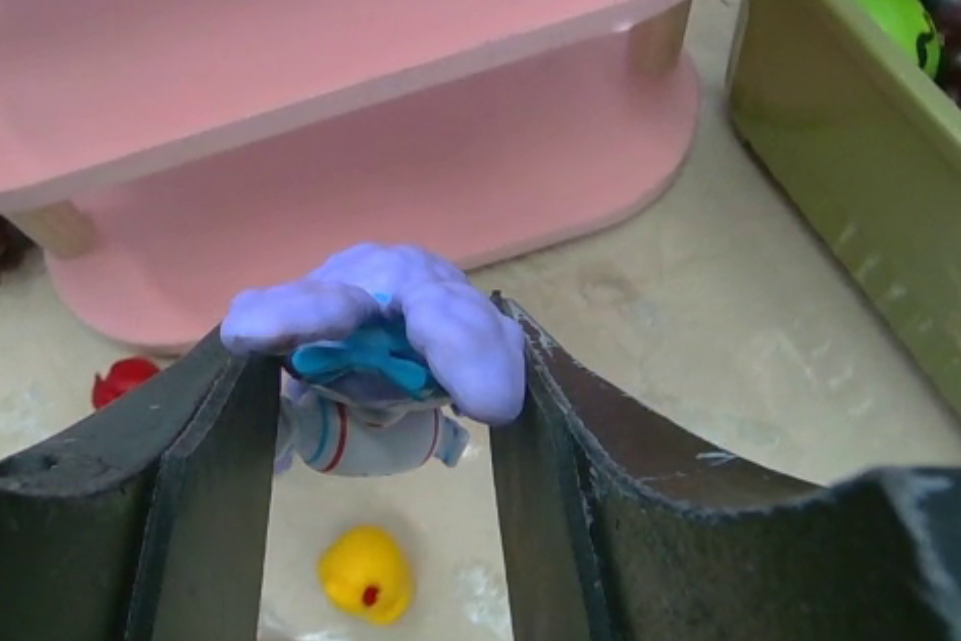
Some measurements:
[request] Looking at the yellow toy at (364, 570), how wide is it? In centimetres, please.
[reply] 4.3 centimetres
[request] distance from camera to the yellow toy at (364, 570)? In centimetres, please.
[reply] 33.7 centimetres
